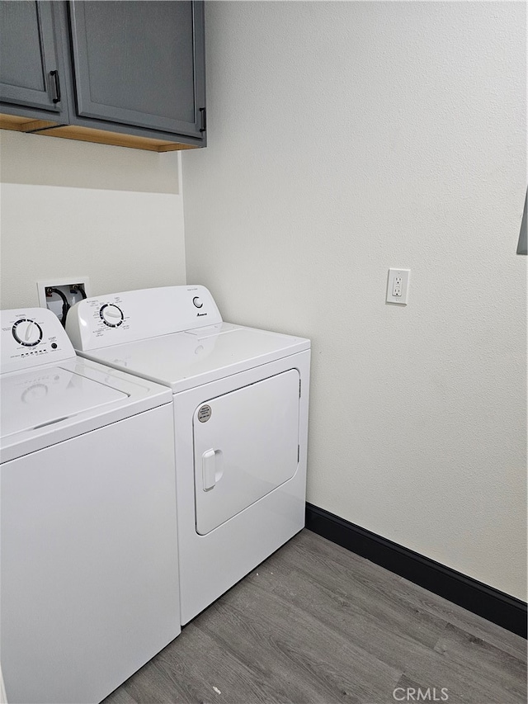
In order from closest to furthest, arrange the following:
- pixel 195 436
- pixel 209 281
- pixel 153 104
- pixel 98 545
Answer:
pixel 98 545
pixel 195 436
pixel 153 104
pixel 209 281

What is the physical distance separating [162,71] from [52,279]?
2.75 feet

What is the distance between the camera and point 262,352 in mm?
1638

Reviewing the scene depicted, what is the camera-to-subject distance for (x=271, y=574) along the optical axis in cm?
178

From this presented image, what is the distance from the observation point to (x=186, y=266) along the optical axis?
2.29m

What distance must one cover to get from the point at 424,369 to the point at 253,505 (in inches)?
29.7

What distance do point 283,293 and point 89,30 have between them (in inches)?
41.7

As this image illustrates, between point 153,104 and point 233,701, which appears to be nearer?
point 233,701

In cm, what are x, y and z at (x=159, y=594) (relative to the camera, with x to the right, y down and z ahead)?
(-30, 71, 140)

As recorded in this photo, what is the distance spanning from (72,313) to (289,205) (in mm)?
887

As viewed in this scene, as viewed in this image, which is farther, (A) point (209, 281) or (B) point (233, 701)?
(A) point (209, 281)

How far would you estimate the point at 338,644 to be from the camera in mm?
1488

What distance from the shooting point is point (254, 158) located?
6.16 ft

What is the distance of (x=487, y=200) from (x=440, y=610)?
52.3 inches

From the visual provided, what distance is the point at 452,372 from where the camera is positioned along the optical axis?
5.01 ft

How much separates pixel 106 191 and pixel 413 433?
1492 mm

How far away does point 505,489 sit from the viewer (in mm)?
1484

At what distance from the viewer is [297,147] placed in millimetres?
1745

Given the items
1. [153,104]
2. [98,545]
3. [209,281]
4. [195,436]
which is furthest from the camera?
[209,281]

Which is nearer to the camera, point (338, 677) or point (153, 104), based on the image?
point (338, 677)

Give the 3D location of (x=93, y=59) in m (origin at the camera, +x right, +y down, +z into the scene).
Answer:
(-0.52, -0.90, 1.47)

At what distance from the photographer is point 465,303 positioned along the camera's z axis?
1.46m

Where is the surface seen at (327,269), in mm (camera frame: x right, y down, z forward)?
(231, -302, 1757)
